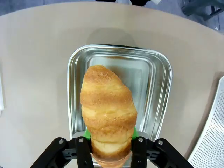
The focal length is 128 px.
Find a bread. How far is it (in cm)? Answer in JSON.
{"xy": [108, 112], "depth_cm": 9.8}
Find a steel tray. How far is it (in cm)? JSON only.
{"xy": [161, 91], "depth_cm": 16.2}
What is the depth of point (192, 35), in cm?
17.5
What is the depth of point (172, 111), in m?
0.214
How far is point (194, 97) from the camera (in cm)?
20.4
